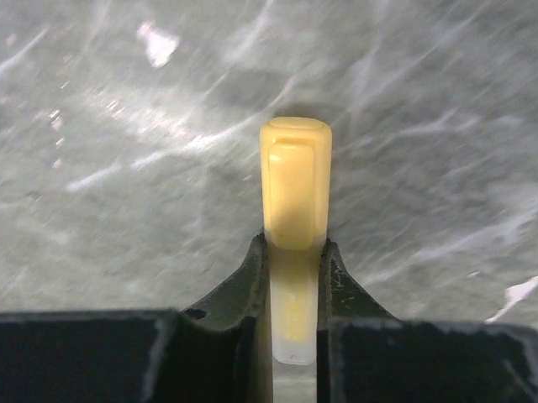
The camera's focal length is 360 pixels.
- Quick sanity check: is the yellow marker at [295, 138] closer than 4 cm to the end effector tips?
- no
